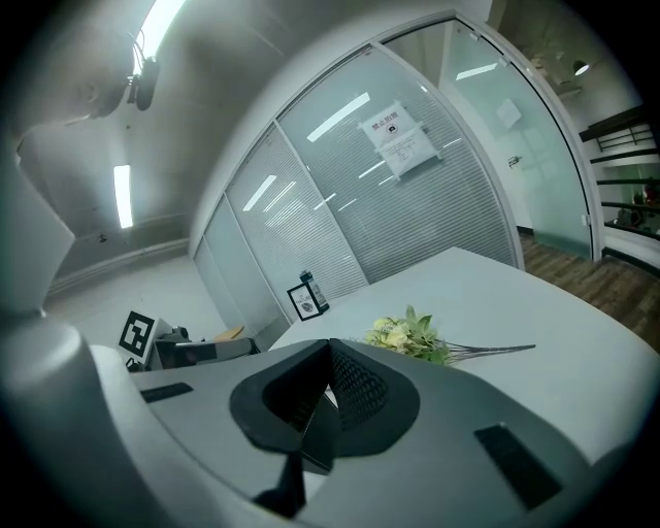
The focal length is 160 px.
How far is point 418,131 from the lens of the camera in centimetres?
73.1

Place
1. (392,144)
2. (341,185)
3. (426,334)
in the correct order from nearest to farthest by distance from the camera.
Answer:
(426,334) < (392,144) < (341,185)

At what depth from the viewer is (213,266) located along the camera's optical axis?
2.38 m

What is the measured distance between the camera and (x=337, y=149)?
1.00m

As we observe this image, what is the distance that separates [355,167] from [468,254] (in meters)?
0.89

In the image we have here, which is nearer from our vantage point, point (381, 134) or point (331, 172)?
point (381, 134)

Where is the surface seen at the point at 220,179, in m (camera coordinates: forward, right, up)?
(1.688, -1.460, 1.113)

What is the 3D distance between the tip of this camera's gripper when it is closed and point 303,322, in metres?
0.82

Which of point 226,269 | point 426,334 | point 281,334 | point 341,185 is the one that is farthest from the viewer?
point 226,269

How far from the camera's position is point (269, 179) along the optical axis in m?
1.35

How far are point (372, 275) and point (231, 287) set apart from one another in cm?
220.5

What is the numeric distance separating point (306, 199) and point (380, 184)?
594mm

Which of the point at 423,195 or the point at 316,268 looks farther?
the point at 316,268

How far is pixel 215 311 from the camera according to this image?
2.88 metres

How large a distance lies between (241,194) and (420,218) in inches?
71.05

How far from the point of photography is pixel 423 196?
33.81 inches

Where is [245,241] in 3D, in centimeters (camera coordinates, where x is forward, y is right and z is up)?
(173.1, -100.1, 25.5)

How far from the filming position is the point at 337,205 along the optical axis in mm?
1133

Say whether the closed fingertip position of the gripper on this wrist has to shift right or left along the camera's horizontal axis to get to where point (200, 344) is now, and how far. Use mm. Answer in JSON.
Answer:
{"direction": "left", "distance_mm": 152}

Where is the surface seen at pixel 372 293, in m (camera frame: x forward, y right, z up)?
(0.746, 0.215, -0.150)

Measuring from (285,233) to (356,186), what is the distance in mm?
777

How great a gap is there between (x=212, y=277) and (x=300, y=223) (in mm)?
2380

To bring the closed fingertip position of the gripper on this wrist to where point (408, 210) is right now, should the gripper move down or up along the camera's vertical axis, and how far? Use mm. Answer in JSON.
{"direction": "up", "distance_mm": 395}

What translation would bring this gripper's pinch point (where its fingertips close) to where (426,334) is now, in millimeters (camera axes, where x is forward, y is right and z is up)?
(152, 195, -86)

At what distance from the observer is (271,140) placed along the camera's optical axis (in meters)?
1.22

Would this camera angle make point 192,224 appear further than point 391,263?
Yes

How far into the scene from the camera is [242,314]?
7.591ft
